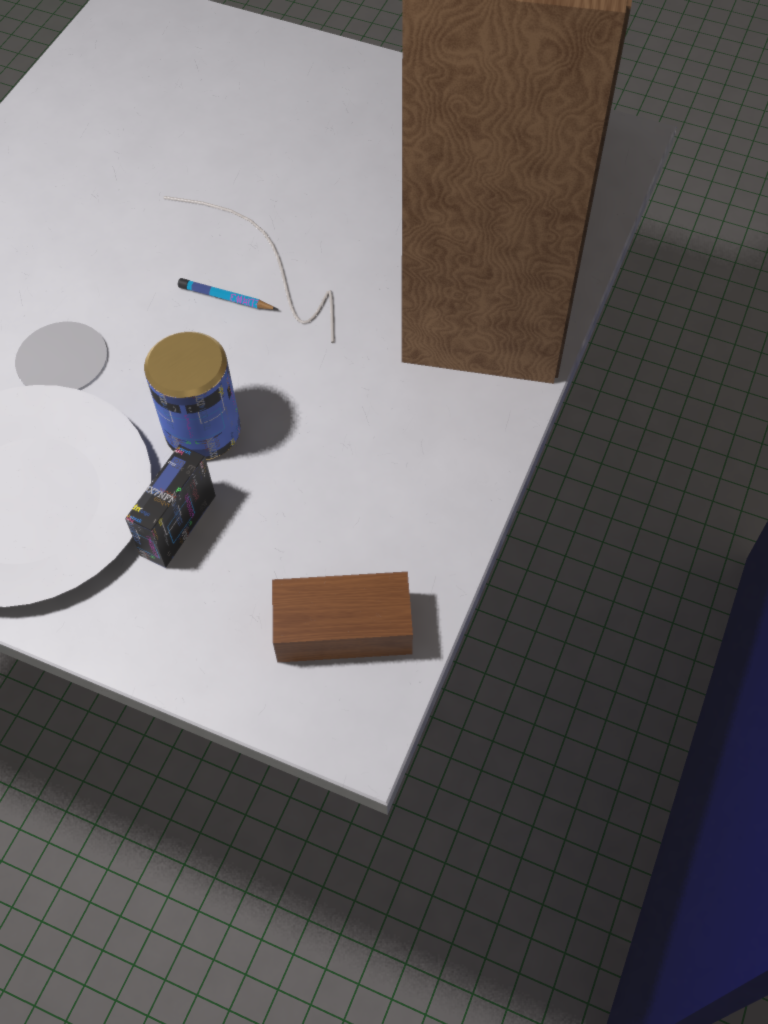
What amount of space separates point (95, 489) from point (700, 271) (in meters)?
1.629

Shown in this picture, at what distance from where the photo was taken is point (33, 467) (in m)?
1.089

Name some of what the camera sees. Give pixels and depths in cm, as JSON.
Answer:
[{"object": "block", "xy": [341, 617], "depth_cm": 96.5}]

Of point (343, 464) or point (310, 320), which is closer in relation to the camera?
point (343, 464)

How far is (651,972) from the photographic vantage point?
138.3 centimetres

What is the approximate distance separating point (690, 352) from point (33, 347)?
1.441 metres

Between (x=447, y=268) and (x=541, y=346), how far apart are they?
0.427ft

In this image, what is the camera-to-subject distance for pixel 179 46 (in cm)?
140.2

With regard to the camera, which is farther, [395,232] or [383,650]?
[395,232]

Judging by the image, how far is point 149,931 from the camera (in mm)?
1696

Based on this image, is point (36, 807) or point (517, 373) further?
point (36, 807)

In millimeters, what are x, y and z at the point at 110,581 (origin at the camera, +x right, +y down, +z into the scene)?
(-247, 63, 1030)

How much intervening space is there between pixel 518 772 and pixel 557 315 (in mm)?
968

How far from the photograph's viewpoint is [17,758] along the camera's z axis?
1833 millimetres

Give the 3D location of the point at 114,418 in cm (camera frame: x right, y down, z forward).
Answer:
(-25.9, -9.0, 109.8)

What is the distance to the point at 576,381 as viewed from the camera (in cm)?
219.9

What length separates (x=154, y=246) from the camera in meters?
1.236

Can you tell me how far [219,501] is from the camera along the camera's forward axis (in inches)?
42.19
